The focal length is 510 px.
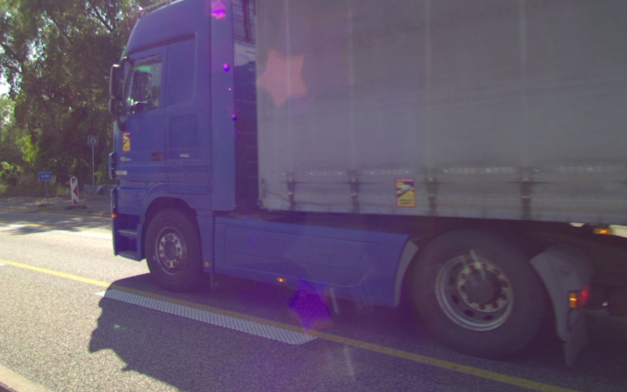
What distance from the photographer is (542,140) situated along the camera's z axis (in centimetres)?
393

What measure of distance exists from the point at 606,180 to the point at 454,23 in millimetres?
1536

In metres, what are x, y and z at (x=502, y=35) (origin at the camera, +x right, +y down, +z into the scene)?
(1.38, -1.17, 3.99)

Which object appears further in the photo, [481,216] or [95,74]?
[95,74]

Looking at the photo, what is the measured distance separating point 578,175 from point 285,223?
2529 mm

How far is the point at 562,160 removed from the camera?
12.7ft

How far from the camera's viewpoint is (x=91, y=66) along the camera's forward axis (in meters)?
28.0

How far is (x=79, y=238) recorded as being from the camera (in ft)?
37.9

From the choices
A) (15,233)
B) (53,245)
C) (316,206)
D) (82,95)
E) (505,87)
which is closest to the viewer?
(505,87)

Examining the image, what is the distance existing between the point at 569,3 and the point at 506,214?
4.97 ft

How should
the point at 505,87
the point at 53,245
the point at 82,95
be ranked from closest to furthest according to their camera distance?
1. the point at 505,87
2. the point at 53,245
3. the point at 82,95

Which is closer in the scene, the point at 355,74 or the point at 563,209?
the point at 563,209

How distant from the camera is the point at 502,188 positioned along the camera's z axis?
409cm

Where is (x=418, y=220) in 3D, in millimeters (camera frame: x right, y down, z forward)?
(975, 219, 5068)

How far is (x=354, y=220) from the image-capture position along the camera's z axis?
5.41 metres

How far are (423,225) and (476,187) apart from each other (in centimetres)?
114

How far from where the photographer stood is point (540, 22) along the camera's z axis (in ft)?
12.7

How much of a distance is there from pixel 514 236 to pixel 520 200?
52cm

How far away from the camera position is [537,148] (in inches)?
155

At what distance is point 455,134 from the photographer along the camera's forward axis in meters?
4.23

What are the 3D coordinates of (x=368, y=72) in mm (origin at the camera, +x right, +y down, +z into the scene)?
(473, -1070, 4584)

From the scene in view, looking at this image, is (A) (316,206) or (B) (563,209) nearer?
(B) (563,209)

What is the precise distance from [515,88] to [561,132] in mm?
443
